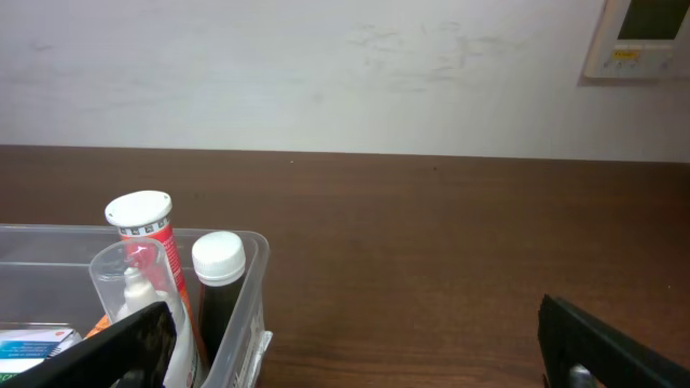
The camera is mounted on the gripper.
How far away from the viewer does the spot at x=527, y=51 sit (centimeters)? approximately 55.7 centimeters
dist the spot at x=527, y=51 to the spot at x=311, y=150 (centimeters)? approximately 39.6 centimeters
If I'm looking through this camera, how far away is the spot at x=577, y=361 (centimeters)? approximately 7.2 centimeters
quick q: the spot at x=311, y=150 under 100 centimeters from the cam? yes
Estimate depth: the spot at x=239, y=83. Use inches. approximately 23.5 inches
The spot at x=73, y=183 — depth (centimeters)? approximately 52.2 centimeters
